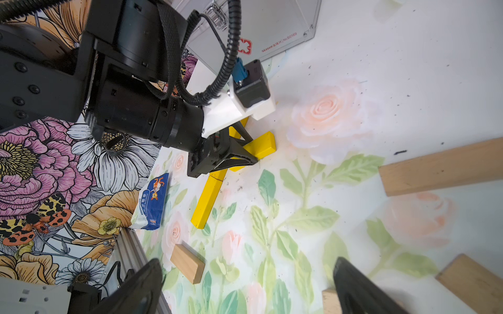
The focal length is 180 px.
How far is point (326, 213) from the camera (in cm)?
20.0
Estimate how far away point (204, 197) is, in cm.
33.1
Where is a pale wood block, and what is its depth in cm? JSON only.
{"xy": [186, 261], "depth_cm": 31.3}
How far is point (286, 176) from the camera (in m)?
0.249
